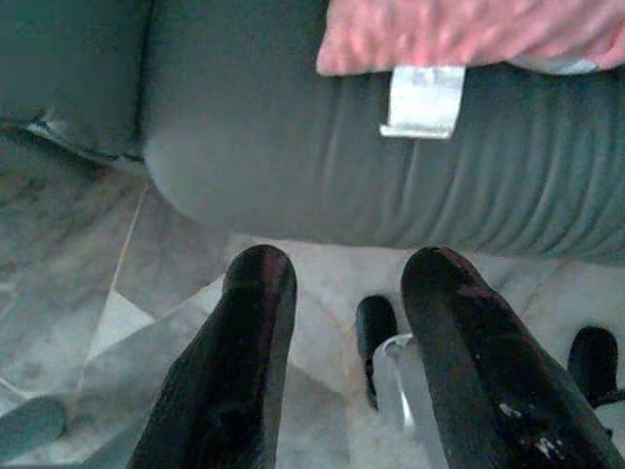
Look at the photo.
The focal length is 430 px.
### Depth of the floor @ 77,305 from the viewer, in mm?
Its depth is about 761 mm.

### Depth of the point at 600,14 from the viewer, in mm?
Its depth is about 236 mm.

### Depth of the point at 571,204 from the viewer, in mm?
Its depth is about 304 mm.

### Depth of the point at 410,201 from the viewer, in mm?
Its depth is about 319 mm.

